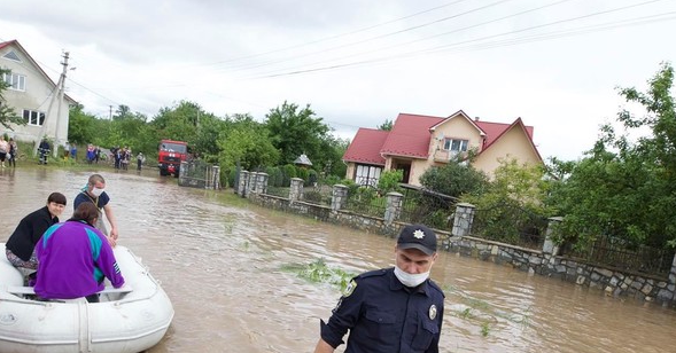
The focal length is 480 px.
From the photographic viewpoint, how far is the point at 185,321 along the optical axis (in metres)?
5.87

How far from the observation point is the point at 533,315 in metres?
8.90

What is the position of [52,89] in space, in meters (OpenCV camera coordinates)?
(-21.68, -6.55, 35.21)

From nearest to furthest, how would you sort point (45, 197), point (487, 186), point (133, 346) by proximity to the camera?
1. point (133, 346)
2. point (45, 197)
3. point (487, 186)

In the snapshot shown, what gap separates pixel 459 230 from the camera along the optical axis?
1535 cm

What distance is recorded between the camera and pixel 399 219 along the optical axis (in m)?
17.0

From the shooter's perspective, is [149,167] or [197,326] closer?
[197,326]

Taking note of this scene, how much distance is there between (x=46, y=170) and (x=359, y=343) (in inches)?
1084

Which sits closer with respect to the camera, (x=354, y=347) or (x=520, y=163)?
(x=354, y=347)

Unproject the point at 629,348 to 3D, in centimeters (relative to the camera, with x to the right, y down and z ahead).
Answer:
(438, 261, 763)

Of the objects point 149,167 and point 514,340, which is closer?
point 514,340

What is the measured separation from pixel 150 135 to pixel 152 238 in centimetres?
4367

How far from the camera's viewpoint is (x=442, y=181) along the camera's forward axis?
23.7 m

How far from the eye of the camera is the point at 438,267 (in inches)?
501

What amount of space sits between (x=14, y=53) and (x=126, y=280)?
35819mm

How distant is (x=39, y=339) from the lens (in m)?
3.73

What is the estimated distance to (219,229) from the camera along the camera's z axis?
13.5 metres

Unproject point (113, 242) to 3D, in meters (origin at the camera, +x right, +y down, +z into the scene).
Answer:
(-3.13, 0.92, 6.51)

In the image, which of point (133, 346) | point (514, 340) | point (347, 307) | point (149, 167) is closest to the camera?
point (347, 307)

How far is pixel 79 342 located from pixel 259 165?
2564 cm

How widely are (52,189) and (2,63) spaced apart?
2071cm

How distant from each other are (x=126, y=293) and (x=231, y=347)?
1277 mm

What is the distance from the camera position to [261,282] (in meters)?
8.27
